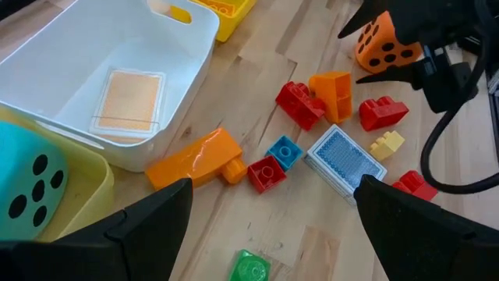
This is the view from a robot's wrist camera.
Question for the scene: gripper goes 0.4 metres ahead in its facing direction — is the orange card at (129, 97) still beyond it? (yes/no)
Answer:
no
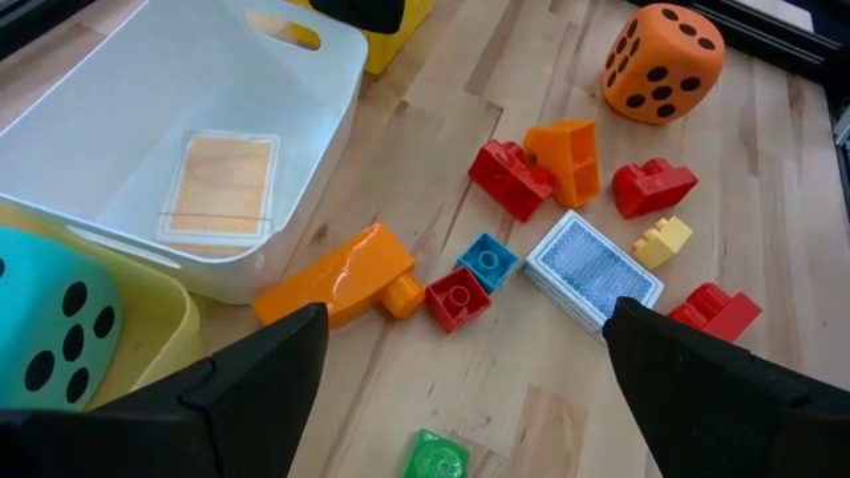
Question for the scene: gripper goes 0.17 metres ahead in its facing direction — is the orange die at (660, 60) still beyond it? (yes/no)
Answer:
yes
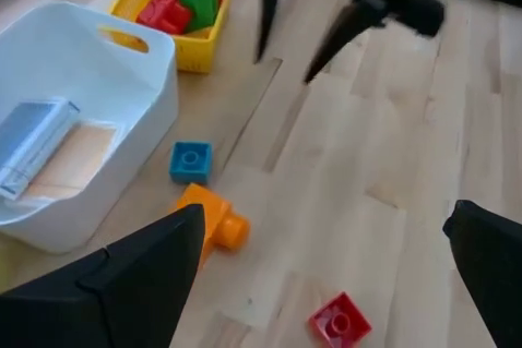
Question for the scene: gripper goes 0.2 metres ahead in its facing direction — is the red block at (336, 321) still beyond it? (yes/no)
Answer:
no
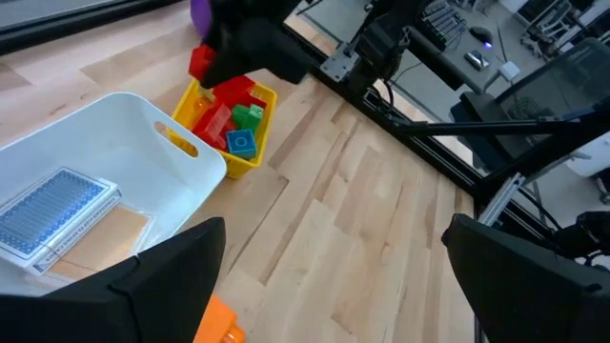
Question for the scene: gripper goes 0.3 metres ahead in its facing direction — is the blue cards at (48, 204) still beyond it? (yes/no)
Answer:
no
